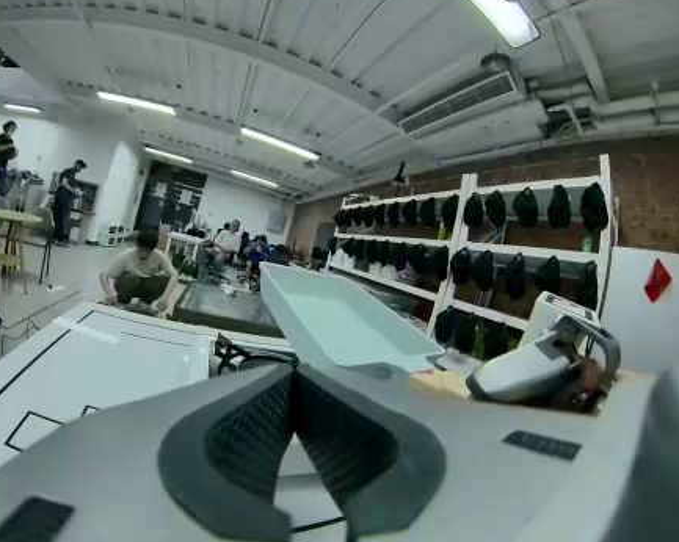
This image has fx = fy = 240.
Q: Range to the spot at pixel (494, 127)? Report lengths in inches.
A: roughly 71.7 inches
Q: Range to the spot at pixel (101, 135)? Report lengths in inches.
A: roughly 101.3 inches
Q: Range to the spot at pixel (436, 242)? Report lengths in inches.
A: roughly 76.7 inches
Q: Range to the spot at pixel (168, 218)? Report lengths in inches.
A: roughly 159.3 inches
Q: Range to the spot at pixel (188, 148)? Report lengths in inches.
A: roughly 155.2 inches
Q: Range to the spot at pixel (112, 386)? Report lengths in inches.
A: roughly 9.9 inches
